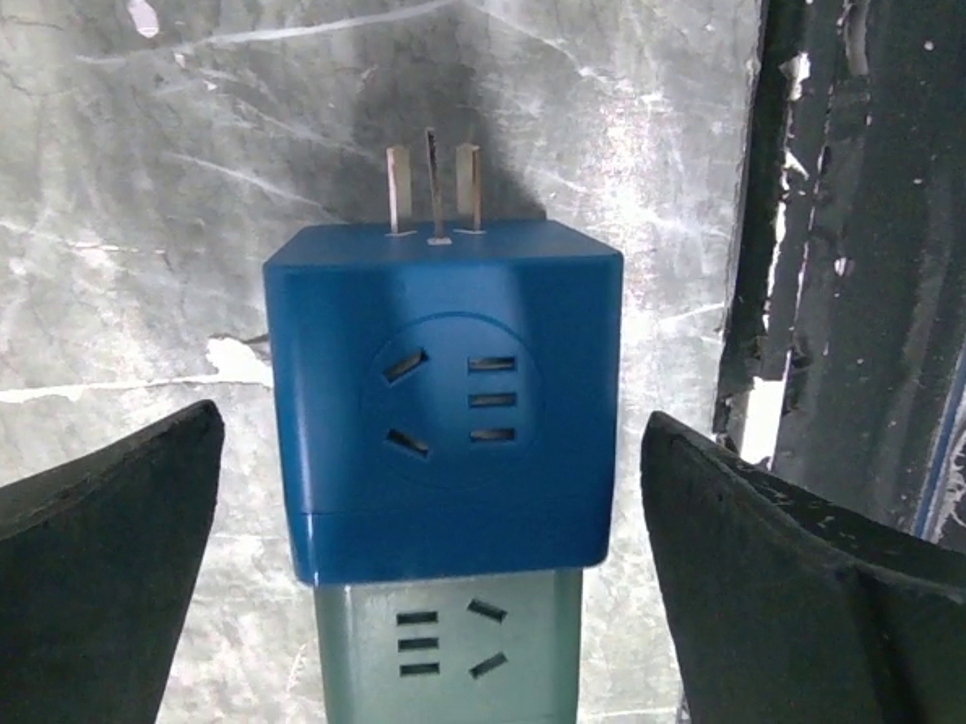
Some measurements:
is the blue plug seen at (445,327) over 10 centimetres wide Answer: No.
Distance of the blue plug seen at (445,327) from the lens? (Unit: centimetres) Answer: 11.2 centimetres.
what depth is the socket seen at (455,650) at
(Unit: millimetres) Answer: 135 millimetres.
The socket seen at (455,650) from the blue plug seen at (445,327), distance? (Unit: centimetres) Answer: 6.7 centimetres.
